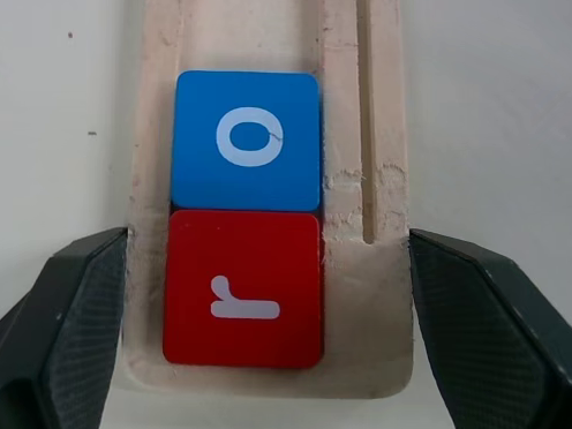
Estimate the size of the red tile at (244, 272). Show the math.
Physical size ≈ 3.1 cm
Opposite edges: (242, 366), (246, 211)
Size in the image = sqrt((246 - 242)^2 + (366 - 211)^2) = 155 px
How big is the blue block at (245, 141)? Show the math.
Physical size ≈ 3.1 cm
Opposite edges: (173, 141), (320, 141)
Size in the image = 320 - 173 = 147 px
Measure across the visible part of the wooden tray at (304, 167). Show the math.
Physical size ≈ 6.2 cm
Opposite edges: (133, 167), (406, 167)
Size in the image = 406 - 133 = 273 px
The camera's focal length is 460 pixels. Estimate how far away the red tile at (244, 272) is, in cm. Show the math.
Distance from the camera = focal length * physical size / size in the image = 460 * 3.1 / 155 = 9.2 cm
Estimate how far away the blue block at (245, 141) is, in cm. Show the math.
Distance from the camera = focal length * physical size / size in the image = 460 * 3.1 / 147 = 9.7 cm
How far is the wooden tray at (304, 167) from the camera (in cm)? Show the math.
Distance from the camera = focal length * physical size / size in the image = 460 * 6.2 / 273 = 10.4 cm
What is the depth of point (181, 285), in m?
0.095
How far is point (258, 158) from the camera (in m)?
0.095
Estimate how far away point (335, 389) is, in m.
0.094
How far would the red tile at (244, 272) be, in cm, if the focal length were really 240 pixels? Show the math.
Distance from the camera = focal length * physical size / size in the image = 240 * 3.1 / 155 = 4.8 cm
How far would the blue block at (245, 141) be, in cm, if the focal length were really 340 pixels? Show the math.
Distance from the camera = focal length * physical size / size in the image = 340 * 3.1 / 147 = 7.2 cm
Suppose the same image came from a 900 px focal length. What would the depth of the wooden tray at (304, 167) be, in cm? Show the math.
Distance from the camera = focal length * physical size / size in the image = 900 * 6.2 / 273 = 20.4 cm
